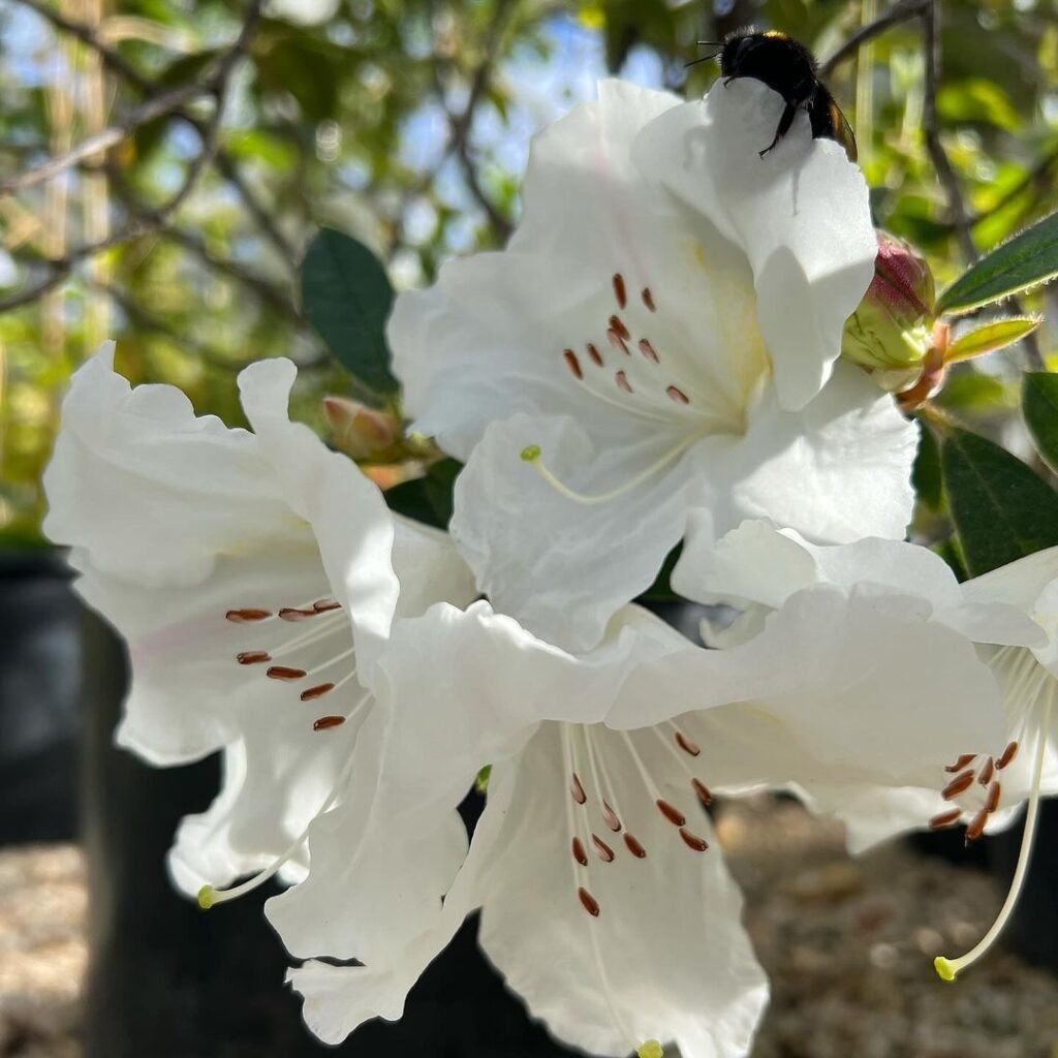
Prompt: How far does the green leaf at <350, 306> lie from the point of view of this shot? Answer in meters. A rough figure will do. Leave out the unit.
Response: 0.30

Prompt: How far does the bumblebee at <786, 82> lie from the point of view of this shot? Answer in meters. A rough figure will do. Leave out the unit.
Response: 0.22

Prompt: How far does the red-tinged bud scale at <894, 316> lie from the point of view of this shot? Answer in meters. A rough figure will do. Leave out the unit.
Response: 0.22

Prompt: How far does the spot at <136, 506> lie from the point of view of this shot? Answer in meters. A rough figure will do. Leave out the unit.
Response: 0.24

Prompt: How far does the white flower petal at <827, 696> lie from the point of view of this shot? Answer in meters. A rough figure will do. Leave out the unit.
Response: 0.20

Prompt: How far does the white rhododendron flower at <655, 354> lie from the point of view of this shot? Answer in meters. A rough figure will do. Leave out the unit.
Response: 0.25

